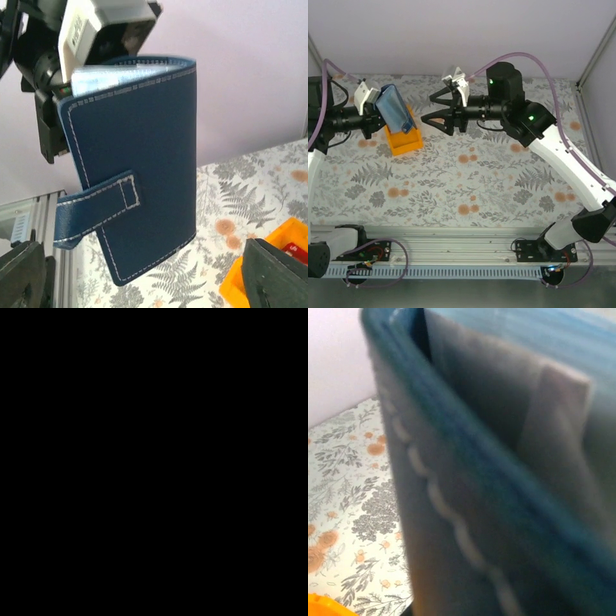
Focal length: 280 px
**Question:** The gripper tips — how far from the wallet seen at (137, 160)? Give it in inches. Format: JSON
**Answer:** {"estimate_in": 2.0}

